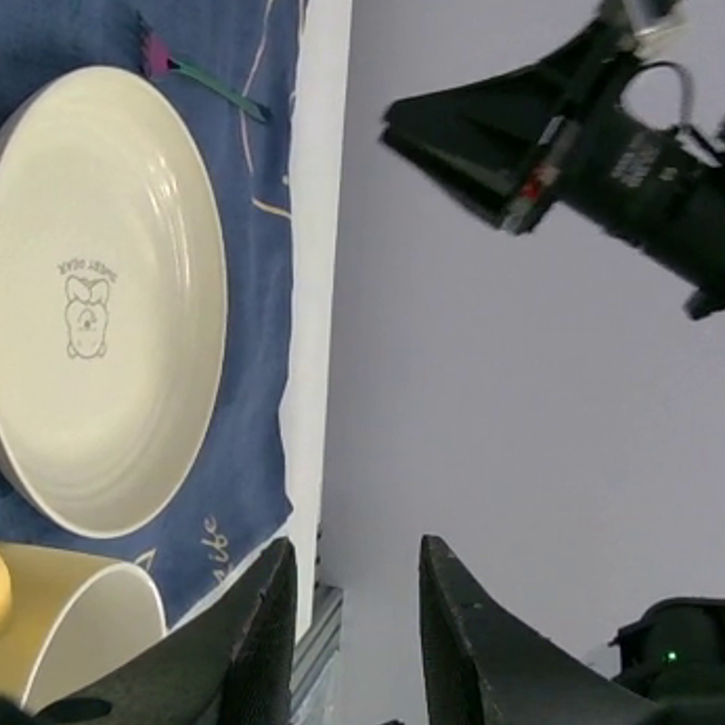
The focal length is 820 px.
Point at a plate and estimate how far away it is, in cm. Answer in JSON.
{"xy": [89, 248], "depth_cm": 35.9}
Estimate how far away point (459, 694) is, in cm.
8.3
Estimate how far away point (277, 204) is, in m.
0.568
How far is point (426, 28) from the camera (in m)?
0.807
